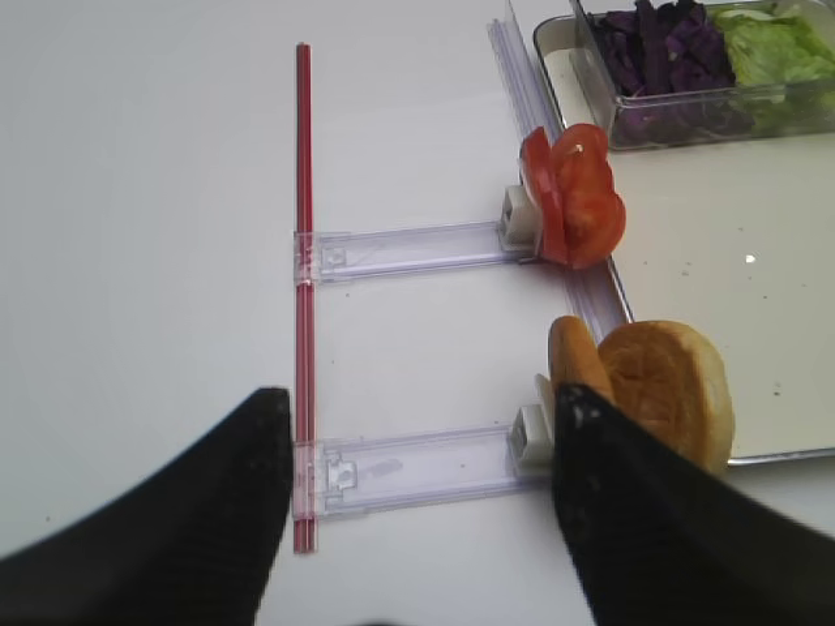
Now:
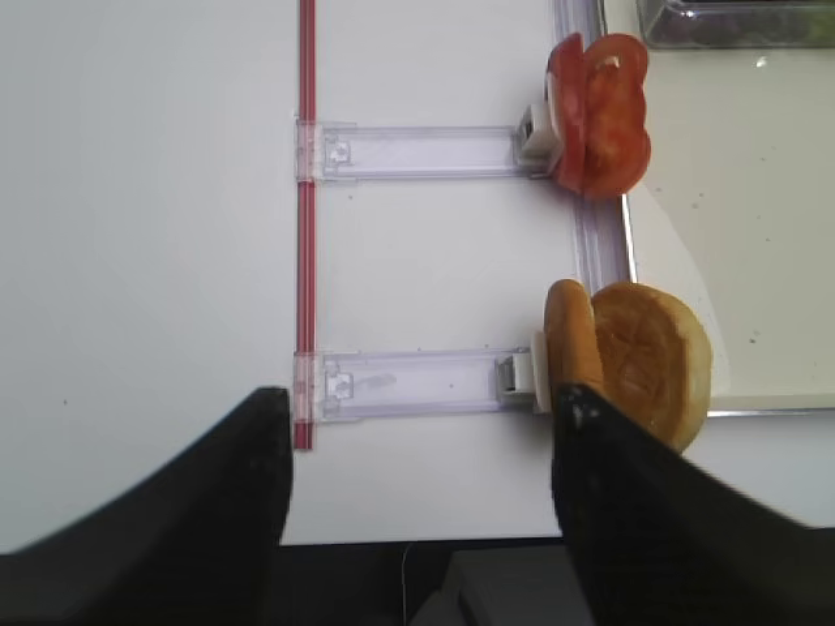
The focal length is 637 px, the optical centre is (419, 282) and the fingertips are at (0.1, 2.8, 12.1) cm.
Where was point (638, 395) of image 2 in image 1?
[660, 429]
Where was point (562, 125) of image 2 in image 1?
[538, 195]
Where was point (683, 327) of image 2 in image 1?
[686, 341]
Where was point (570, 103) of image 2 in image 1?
[542, 177]
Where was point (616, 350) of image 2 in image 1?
[628, 391]
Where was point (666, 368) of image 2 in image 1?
[679, 387]
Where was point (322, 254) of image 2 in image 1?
[321, 348]
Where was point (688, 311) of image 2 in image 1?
[688, 328]
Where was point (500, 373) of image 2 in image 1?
[513, 444]
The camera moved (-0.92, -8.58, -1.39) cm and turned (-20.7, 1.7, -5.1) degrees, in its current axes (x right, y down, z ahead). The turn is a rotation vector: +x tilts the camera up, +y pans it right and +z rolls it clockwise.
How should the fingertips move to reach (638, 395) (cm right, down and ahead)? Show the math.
Same point in image 1: (660, 429)
Lens distortion: small
Corrected for the turn = (660, 429) rotated by (20.7, -1.7, 5.1) degrees = (630, 215)
Disparity in y = 215 - 395 = -180 px
Pixels from centre = 215 - 282 = -67 px
Depth = (focal length × move down - pixels from centre × move ahead) / disparity = (637 × (-8.58) - (-67) × (-1.39)) / (-180) = (-5465.46 - 93.13) / (-180) = -5558.59 / (-180) = 30.9 cm
Right of the camera = (x - centre x) × depth / focal length = (638 - 419) × 30.9 / 637 = 10.6 cm
Down from the camera = (y - centre y) × depth / focal length = (395 - 282) × 30.9 / 637 = 5.5 cm
From the fingertips = (right, down, depth) - fingertips = (10.6, 5.5, 30.9) - (0.1, 2.8, 12.1) = (10.5, 2.7, 18.8) cm
Between the fingers? no
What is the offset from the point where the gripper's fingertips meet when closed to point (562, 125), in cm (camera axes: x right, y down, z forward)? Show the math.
Same point in image 1: (538, 195)
Lens distortion: small
Corrected for the turn = (538, 195) rotated by (20.7, -1.7, 5.1) degrees = (551, -50)
Disparity in y = -50 - 125 = -175 px
Pixels from centre = -50 - 282 = -332 px
Depth = (focal length × move down - pixels from centre × move ahead) / disparity = (637 × (-8.58) - (-332) × (-1.39)) / (-175) = (-5465.46 - 461.48) / (-175) = -5926.94 / (-175) = 33.9 cm
Right of the camera = (x - centre x) × depth / focal length = (562 - 419) × 33.9 / 637 = 7.6 cm
Down from the camera = (y - centre y) × depth / focal length = (125 - 282) × 33.9 / 637 = -8.4 cm
From the fingertips = (right, down, depth) - fingertips = (7.6, -8.4, 33.9) - (0.1, 2.8, 12.1) = (7.5, -11.2, 21.8) cm
Between the fingers? no
